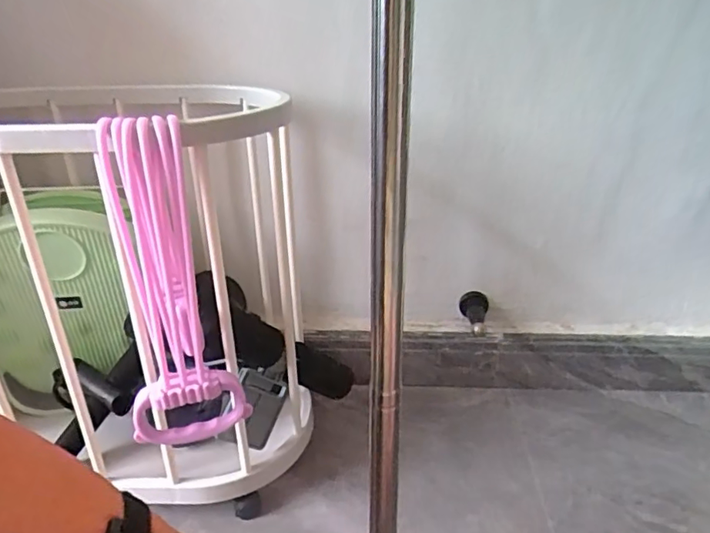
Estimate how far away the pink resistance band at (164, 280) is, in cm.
47.0
